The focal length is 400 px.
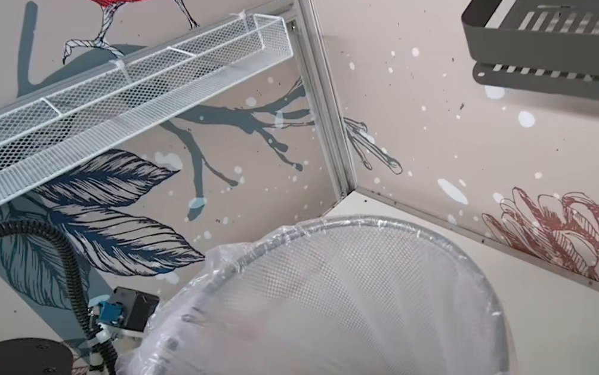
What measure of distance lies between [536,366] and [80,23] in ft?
2.298

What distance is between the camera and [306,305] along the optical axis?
37.9 centimetres

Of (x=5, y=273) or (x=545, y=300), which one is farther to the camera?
(x=5, y=273)

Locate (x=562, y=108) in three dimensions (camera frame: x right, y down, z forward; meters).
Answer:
(0.340, -0.096, 0.468)

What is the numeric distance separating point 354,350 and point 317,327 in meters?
0.060

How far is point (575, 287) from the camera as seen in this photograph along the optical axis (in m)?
0.507

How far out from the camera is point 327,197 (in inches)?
35.96

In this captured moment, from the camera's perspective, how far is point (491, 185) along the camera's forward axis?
0.612 meters

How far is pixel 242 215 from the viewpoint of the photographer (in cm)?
79.1

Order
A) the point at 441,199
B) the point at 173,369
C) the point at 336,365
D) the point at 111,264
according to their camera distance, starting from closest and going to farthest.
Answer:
the point at 173,369 < the point at 336,365 < the point at 111,264 < the point at 441,199

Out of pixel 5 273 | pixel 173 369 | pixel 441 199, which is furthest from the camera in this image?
pixel 441 199

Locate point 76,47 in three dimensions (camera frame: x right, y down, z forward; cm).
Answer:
(-27.0, -16.1, 58.2)

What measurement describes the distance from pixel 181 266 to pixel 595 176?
2.169 feet

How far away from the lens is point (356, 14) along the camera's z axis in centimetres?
66.0

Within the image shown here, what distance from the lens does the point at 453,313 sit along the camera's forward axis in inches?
12.85

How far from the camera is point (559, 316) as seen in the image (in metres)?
0.485

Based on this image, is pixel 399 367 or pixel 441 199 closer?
pixel 399 367

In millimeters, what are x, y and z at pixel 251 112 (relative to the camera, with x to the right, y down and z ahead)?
(-75, -121, 748)

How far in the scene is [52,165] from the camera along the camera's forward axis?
507mm

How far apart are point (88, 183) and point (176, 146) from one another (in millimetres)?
128

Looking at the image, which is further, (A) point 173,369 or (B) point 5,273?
(B) point 5,273

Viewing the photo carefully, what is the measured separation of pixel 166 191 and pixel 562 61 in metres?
0.584

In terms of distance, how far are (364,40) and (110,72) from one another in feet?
1.210
